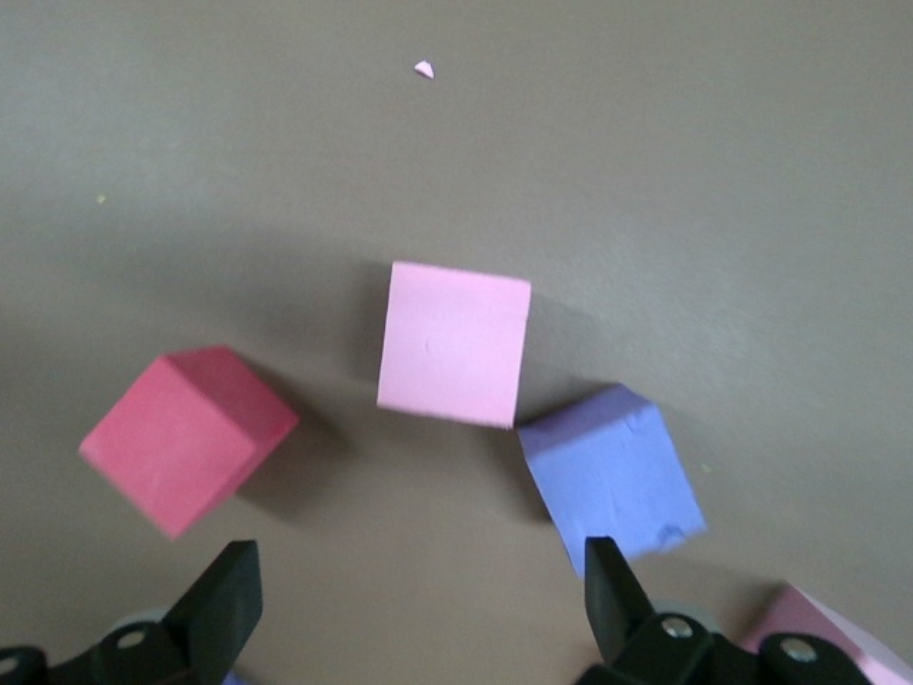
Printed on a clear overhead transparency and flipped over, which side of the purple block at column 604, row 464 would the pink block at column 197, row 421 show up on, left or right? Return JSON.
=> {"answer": "right"}
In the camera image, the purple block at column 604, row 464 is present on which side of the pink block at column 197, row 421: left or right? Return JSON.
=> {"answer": "right"}
